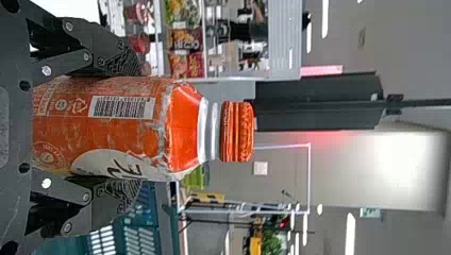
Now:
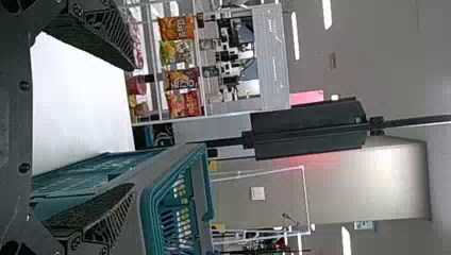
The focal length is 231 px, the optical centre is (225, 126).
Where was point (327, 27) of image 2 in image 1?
[359, 1]
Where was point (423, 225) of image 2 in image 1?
[435, 220]
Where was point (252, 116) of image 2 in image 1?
[258, 84]
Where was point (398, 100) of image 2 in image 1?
[429, 83]
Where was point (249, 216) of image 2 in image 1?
[250, 190]
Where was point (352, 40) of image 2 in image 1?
[387, 14]
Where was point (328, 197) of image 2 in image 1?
[334, 179]
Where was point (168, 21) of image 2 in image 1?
out of view
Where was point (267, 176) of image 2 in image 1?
[272, 153]
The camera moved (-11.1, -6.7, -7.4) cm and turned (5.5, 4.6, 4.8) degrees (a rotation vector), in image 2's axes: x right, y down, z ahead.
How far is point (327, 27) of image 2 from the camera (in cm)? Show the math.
In image 1: (359, 1)
Lens distortion: small
With the camera's turn undone = (359, 1) rotated by (-5.5, -4.6, -4.8) degrees = (321, 24)
Disparity in x = 321 - 327 = -6 px, too small to triangulate
Depth by eye ≈ 402.0 cm
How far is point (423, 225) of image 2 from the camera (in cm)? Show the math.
In image 1: (435, 220)
Lens distortion: small
With the camera's turn undone = (435, 220) rotated by (-5.5, -4.6, -4.8) degrees = (418, 222)
Disparity in x = 418 - 423 = -5 px, too small to triangulate
Depth by eye ≈ 218.4 cm
